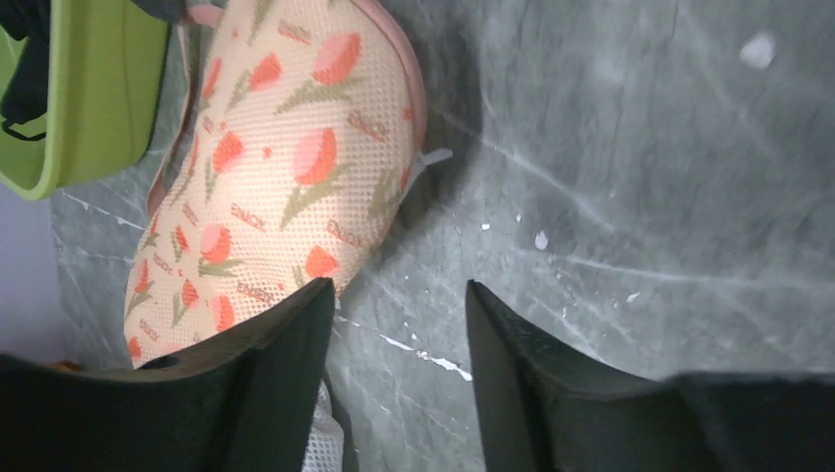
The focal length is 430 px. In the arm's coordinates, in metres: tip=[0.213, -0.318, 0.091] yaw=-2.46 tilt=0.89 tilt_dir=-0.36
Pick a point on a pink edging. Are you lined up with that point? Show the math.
Pink edging: pixel (418, 112)
Spot straight below the gripper: (490, 252)
Error right in the picture ≈ -0.024 m
Error up in the picture ≈ 0.067 m
Picture right, in the arm's axes = (cos(yaw), sin(yaw)) = (cos(-2.46), sin(-2.46)) = (-0.777, -0.630)
Picture up, in the arm's axes = (-sin(yaw), cos(yaw)) = (0.630, -0.777)
Move = error right · picture right + error up · picture up = -0.024 · (-0.777, -0.630) + 0.067 · (0.630, -0.777) = (0.061, -0.037) m
New position = tip + move = (0.213, -0.318) + (0.061, -0.037) = (0.274, -0.355) m
Distance to move = √(0.061² + (-0.037)²) = 0.071 m
Lined up (within 0.02 m)? 0.071 ≥ 0.02, so no
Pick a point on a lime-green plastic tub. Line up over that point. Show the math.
Lime-green plastic tub: pixel (108, 39)
Spot straight below the gripper: (490, 252)
Error right in the picture ≈ -0.256 m
Error up in the picture ≈ 0.128 m
Picture right, in the arm's axes = (cos(yaw), sin(yaw)) = (cos(-2.46), sin(-2.46)) = (-0.777, -0.630)
Picture up, in the arm's axes = (-sin(yaw), cos(yaw)) = (0.630, -0.777)
Move = error right · picture right + error up · picture up = -0.256 · (-0.777, -0.630) + 0.128 · (0.630, -0.777) = (0.280, 0.062) m
New position = tip + move = (0.213, -0.318) + (0.280, 0.062) = (0.493, -0.256) m
Distance to move = √(0.280² + 0.062²) = 0.287 m
Lined up before moving (within 0.02 m)? 0.287 ≥ 0.02, so no
